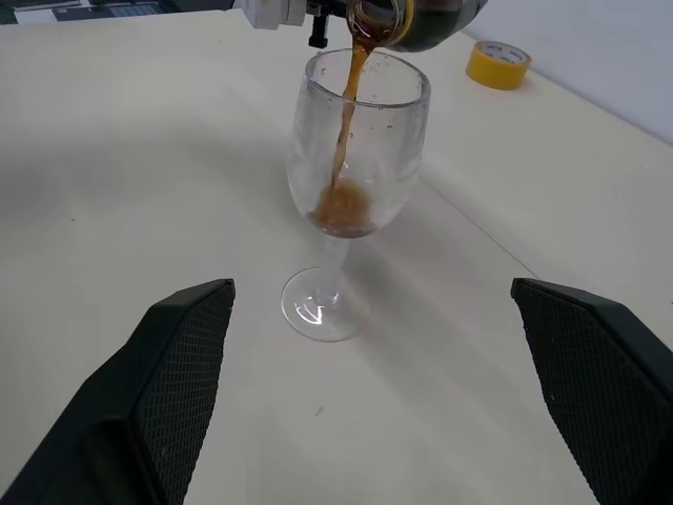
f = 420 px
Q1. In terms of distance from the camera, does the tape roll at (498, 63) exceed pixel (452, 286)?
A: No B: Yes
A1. B: Yes

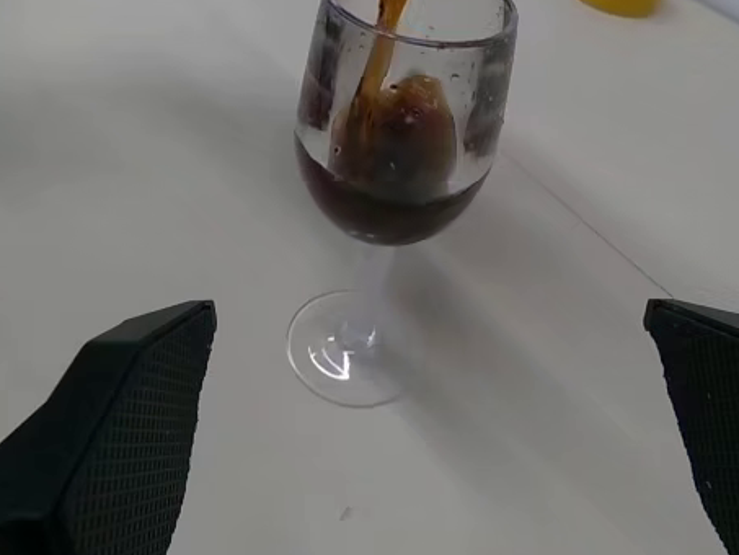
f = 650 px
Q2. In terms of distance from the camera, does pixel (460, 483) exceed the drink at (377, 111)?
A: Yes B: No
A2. A: Yes

